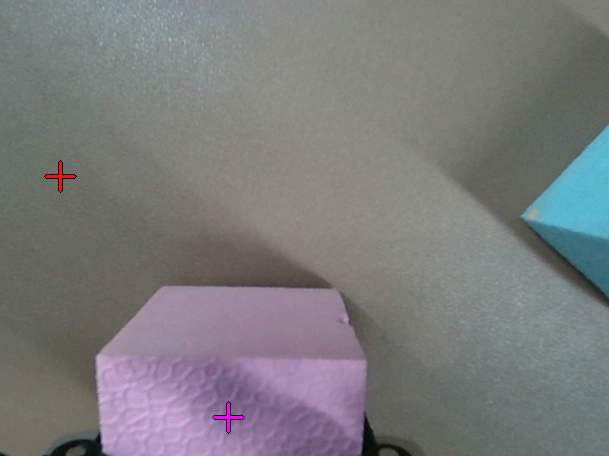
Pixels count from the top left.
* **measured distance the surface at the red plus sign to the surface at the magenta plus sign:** 108 mm
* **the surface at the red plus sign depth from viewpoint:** 166 mm
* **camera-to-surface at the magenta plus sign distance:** 107 mm
